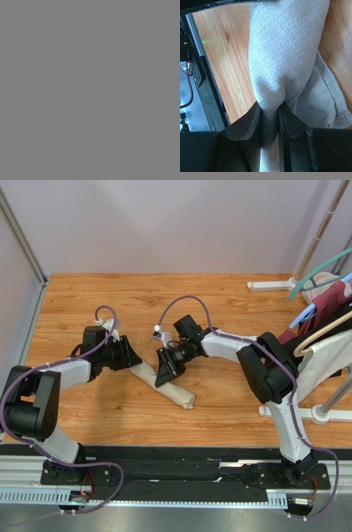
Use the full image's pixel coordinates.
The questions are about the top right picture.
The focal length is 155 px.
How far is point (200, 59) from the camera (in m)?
0.361
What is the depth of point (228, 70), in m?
0.256
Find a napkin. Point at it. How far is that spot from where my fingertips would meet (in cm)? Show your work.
Where the fingertips would meet: pixel (269, 103), depth ≈ 14.9 cm
Napkin: pixel (284, 46), depth ≈ 10.2 cm
Ahead = object depth − fingertip depth = 10.2 − 14.9 = -4.7 cm
Right of the fingertips ≈ 1.0 cm
Down from the fingertips ≈ -4.3 cm
Distance = √(ahead² + right² + down²) = √((-4.7)² + 1.0² + (-4.3)²) = 6.4 cm
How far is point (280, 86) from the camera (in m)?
0.111
